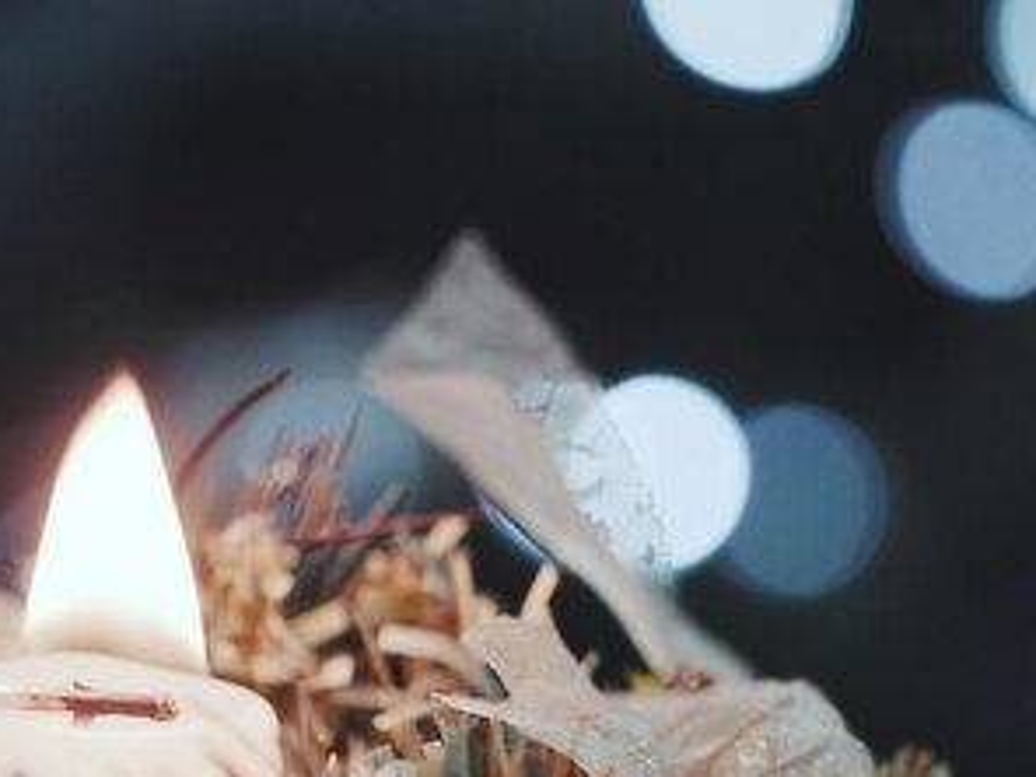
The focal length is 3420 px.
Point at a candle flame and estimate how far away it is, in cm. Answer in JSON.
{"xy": [117, 547], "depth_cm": 34.9}
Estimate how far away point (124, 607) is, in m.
0.348
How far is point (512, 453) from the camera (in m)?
0.384
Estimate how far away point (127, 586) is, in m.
0.348
